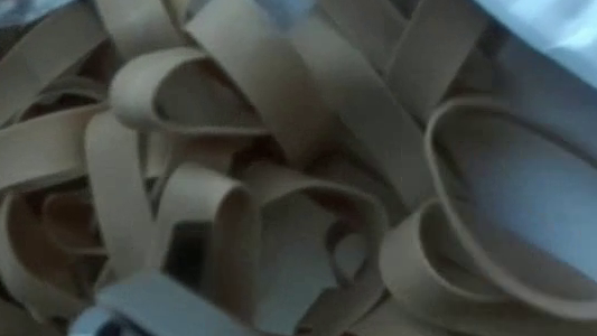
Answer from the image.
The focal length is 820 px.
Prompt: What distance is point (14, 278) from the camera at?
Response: It's about 0.19 m away.

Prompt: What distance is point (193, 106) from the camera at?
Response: It's about 0.16 m away.

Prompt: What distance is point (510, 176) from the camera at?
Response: It's about 0.18 m away.

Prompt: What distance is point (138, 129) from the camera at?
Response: It's about 0.16 m away.

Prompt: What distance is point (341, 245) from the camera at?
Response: It's about 0.20 m away.

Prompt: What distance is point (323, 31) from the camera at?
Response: It's about 0.17 m away.

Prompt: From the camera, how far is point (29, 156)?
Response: Looks like 0.19 m.

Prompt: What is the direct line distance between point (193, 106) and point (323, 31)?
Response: Roughly 0.03 m in a straight line.

